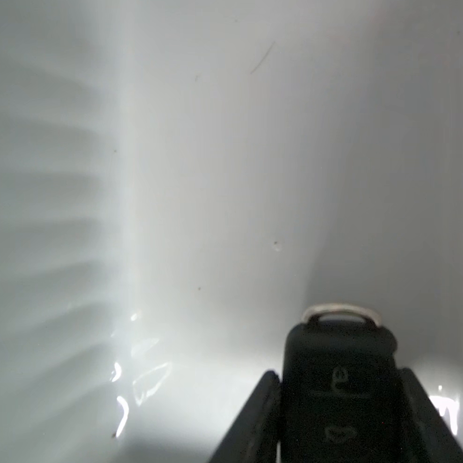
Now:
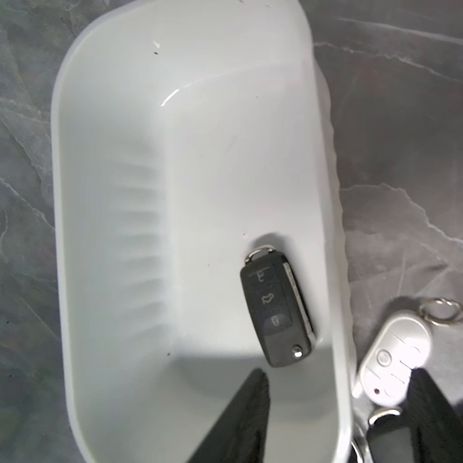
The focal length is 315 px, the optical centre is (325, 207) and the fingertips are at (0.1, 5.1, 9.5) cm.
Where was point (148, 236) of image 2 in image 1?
[81, 223]
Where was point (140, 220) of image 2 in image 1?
[67, 188]
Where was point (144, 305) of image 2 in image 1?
[67, 357]
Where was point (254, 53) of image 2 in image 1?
out of view
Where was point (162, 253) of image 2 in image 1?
[107, 255]
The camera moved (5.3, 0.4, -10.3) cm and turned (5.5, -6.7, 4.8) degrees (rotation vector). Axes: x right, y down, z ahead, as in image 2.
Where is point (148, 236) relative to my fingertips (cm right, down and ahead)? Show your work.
In image 1: (81, 223)
Lens distortion: small
Corrected for the turn = (81, 223) rotated by (-5.5, 6.7, -4.8) degrees = (136, 269)
Disparity in y = 269 - 236 = 33 px
Pixels from centre = 269 - 207 = 62 px
Depth = (focal length · move down - pixels from centre · move ahead) / disparity = (315 · 0.4 - 62 · (-10.3)) / 33 = (126 - (-638.6)) / 33 = 764.6 / 33 = 23.2 cm
Right of the camera ≈ -13.1 cm
Down from the camera ≈ 2.0 cm
Offset = (right, down, depth) - fingertips = (-13.1, 2.0, 23.2) - (0.1, 5.1, 9.5) = (-13.2, -3.1, 13.7) cm
Would the fingertips close on that exact spot? no
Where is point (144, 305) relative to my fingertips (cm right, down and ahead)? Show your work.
In image 1: (67, 357)
Lens distortion: small
Corrected for the turn = (67, 357) rotated by (-5.5, 6.7, -4.8) degrees = (126, 401)
Disparity in y = 401 - 305 = 96 px
Pixels from centre = 401 - 207 = 194 px
Depth = (focal length · move down - pixels from centre · move ahead) / disparity = (315 · 0.4 - 194 · (-10.3)) / 96 = (126 - (-1998.2)) / 96 = 2124.2 / 96 = 22.1 cm
Right of the camera ≈ -12.8 cm
Down from the camera ≈ 6.5 cm
Offset = (right, down, depth) - fingertips = (-12.8, 6.5, 22.1) - (0.1, 5.1, 9.5) = (-12.9, 1.4, 12.6) cm
Would the fingertips close on that exact spot? no
